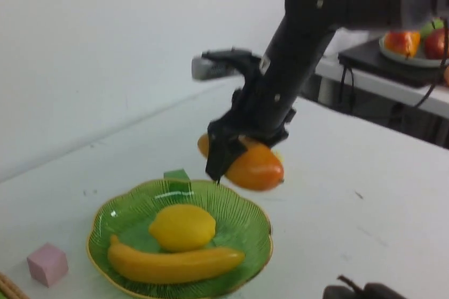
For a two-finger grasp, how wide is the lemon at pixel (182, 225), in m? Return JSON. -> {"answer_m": 0.088}
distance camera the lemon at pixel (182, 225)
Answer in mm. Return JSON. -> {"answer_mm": 615}
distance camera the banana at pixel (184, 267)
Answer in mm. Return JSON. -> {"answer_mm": 583}
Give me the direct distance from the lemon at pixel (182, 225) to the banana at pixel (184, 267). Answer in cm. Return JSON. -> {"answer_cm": 5.8}
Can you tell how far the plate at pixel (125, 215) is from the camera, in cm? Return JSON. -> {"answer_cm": 69.7}
